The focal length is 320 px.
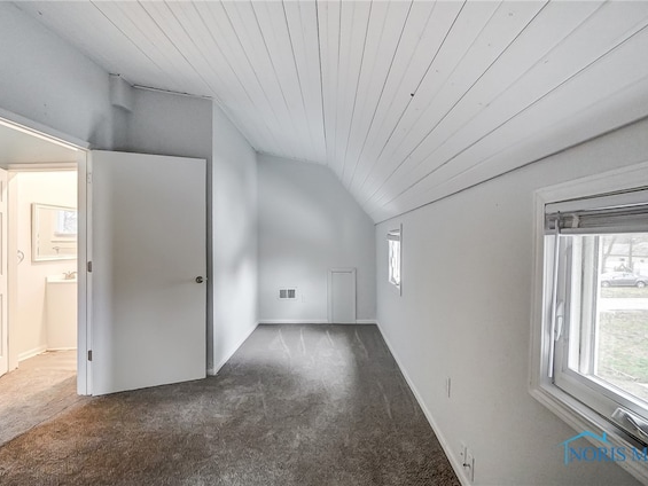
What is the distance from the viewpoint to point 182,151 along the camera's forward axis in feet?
9.41

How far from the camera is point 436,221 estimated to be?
209 cm

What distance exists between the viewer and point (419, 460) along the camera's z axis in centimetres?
177

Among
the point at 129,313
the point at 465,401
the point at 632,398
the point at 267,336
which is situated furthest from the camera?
the point at 267,336

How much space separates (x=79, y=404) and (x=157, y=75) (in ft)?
8.53

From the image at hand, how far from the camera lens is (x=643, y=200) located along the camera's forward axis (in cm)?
70

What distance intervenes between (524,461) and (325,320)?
372cm

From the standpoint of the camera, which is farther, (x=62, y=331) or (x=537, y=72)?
(x=62, y=331)

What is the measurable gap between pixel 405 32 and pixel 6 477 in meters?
2.76

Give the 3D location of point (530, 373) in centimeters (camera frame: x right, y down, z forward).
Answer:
(70, 44, 108)

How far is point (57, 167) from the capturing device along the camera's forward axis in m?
2.77

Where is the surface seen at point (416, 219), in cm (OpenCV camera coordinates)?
(74, -19, 253)

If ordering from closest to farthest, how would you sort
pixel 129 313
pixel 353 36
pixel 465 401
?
pixel 353 36, pixel 465 401, pixel 129 313

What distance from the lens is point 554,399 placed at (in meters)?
0.95

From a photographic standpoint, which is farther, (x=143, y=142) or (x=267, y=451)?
(x=143, y=142)

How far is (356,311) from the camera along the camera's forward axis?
15.5ft

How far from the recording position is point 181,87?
8.72 feet

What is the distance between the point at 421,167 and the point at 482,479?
153 centimetres

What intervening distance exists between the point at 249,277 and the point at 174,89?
7.67 feet

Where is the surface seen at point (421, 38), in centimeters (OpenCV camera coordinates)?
(31, -65, 101)

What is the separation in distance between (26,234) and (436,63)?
432 cm

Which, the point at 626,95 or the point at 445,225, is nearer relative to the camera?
the point at 626,95

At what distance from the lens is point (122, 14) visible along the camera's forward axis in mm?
1696
